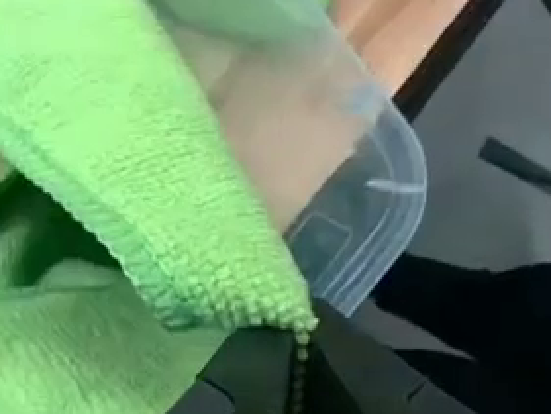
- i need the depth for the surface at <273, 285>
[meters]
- About 0.099 m from the camera.
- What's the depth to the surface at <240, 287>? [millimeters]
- The camera is 98 mm from the surface at <240, 287>.
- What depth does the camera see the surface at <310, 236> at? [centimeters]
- Roughly 29.6 cm.
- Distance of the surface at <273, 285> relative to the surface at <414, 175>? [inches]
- It comes to 6.1 in.
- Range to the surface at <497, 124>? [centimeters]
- About 153.6 cm from the camera.
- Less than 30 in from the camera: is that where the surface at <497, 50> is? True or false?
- False
